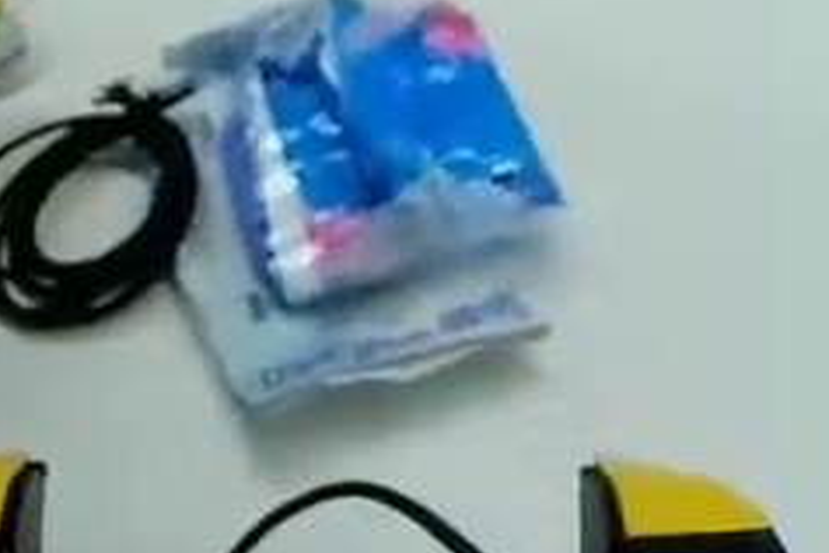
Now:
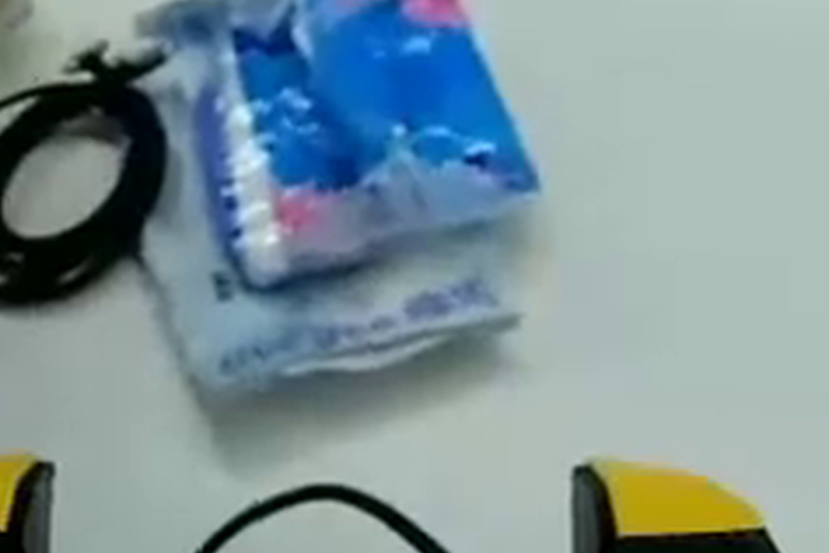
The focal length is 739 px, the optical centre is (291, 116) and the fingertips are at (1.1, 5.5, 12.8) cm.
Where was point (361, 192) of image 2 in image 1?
[392, 212]
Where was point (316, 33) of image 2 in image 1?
[342, 62]
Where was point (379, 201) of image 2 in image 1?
[410, 220]
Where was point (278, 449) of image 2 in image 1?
[317, 459]
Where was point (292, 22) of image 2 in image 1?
[318, 53]
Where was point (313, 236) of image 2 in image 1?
[346, 256]
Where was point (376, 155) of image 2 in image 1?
[407, 176]
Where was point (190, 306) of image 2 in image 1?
[226, 325]
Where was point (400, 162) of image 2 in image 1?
[433, 180]
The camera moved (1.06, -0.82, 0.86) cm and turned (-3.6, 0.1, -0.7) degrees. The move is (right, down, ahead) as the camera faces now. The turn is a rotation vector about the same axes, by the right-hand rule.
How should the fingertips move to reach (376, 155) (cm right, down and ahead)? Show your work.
Same point in image 1: (407, 176)
Lens distortion: small
Corrected for the turn = (407, 176) rotated by (3.6, -0.1, 0.7) degrees = (405, 131)
Parallax in x = 405 - 376 = 29 px
Pixels from centre = 405 - 291 = 114 px
Depth = (focal length · move right - pixels from centre · move ahead) / parallax = (739 · 1.06 - 114 · 0.86) / 29 = (783.34 - 98.04) / 29 = 685.3 / 29 = 23.6 cm
Right of the camera = (x - centre x) · depth / focal length = (376 - 291) · 23.6 / 739 = 2.7 cm
Down from the camera = (y - centre y) · depth / focal length = (155 - 116) · 23.6 / 739 = 1.2 cm
From the fingertips = (right, down, depth) - fingertips = (2.7, 1.2, 23.6) - (1.1, 5.5, 12.8) = (1.6, -4.3, 10.8) cm
If I closed now, would that point be between the fingertips? no
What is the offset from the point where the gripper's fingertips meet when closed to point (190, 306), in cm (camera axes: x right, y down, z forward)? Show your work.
Same point in image 1: (226, 325)
Lens distortion: small
Corrected for the turn = (226, 325) rotated by (3.6, -0.1, 0.7) degrees = (223, 275)
Parallax in x = 223 - 190 = 33 px
Pixels from centre = 223 - 291 = -68 px
Depth = (focal length · move right - pixels from centre · move ahead) / parallax = (739 · 1.06 - (-68) · 0.86) / 33 = (783.34 - (-58.48)) / 33 = 841.82 / 33 = 25.5 cm
Right of the camera ≈ -3.6 cm
Down from the camera ≈ 6.7 cm
From the fingertips = (right, down, depth) - fingertips = (-3.6, 6.7, 25.5) - (1.1, 5.5, 12.8) = (-4.7, 1.2, 12.7) cm
If I closed now, would that point be between the fingertips? no
